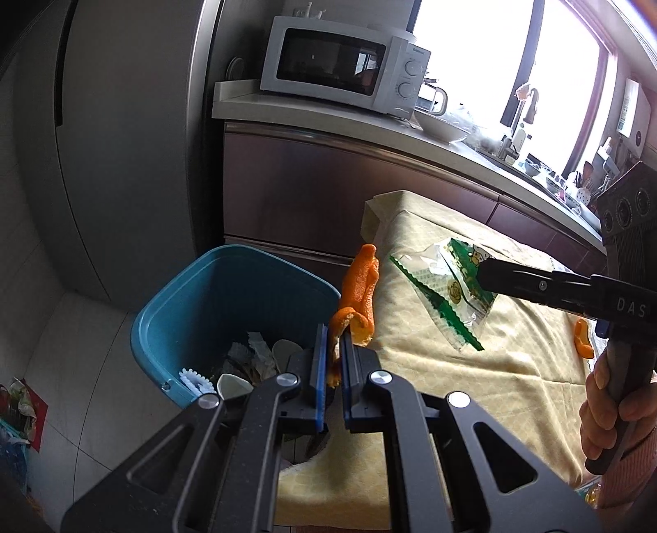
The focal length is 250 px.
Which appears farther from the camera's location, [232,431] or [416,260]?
[416,260]

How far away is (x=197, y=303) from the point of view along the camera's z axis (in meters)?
0.284

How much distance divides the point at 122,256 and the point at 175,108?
0.509 m

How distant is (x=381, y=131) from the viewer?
1.545ft

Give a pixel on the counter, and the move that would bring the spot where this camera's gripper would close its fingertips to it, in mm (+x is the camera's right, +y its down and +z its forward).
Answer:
(328, 117), offset (-5, -338, 322)

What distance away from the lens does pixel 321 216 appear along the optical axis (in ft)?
2.031

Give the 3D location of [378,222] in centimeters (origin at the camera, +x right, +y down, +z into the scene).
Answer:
(9.1, -8.3, 48.1)

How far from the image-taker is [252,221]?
2.077ft

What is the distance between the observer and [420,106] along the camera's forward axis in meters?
0.822

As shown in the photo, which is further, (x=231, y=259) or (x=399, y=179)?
(x=399, y=179)

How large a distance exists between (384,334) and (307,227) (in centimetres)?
48.4

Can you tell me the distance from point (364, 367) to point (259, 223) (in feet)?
1.969

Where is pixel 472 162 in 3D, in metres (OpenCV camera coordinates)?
(0.339, -0.246, 0.501)

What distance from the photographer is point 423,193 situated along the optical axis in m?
0.562

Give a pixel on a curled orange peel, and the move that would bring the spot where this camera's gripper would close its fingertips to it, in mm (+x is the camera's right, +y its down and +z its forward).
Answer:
(357, 295), offset (13, -20, -9)

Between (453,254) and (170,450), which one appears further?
(453,254)

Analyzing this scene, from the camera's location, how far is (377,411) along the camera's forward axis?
2.70 inches

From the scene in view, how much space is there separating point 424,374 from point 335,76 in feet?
2.307

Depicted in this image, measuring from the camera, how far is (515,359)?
192 mm
